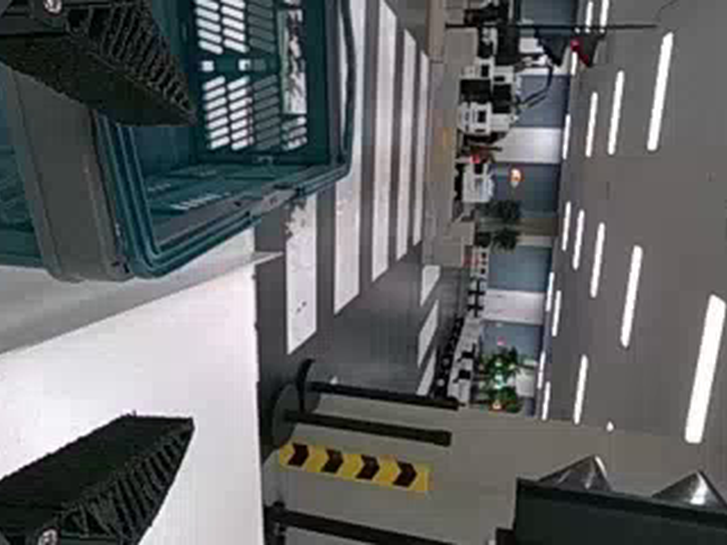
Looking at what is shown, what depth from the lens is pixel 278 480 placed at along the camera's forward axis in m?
2.623

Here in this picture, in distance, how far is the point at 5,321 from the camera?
32.3 cm

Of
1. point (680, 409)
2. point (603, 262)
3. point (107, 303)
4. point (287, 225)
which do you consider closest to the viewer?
point (107, 303)

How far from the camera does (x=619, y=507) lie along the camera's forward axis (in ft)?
4.983

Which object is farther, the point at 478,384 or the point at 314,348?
the point at 478,384

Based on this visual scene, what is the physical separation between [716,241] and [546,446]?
2.370 m

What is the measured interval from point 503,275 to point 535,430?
33.021 feet

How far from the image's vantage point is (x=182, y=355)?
19.84 inches

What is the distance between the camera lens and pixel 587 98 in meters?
10.225

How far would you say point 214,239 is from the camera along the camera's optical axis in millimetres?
270

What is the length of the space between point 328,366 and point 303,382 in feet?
1.603

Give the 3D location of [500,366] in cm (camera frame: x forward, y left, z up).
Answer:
(1052.7, -296.6, -203.3)

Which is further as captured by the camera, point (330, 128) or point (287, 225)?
point (287, 225)

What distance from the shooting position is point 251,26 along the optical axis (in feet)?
1.482

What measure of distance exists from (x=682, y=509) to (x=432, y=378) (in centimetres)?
759.3

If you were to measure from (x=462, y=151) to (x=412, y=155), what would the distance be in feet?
13.881

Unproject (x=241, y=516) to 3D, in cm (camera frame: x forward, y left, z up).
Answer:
(65.4, 16.0, -32.3)

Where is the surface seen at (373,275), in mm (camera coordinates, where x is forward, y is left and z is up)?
(4239, -92, -29)

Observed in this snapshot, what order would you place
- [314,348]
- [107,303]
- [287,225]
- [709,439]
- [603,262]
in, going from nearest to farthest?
[107,303]
[287,225]
[314,348]
[709,439]
[603,262]

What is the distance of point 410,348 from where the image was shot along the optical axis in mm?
6379

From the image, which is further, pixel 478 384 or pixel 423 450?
pixel 478 384

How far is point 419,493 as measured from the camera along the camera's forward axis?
2.438 meters

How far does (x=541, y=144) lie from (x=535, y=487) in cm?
1158.6
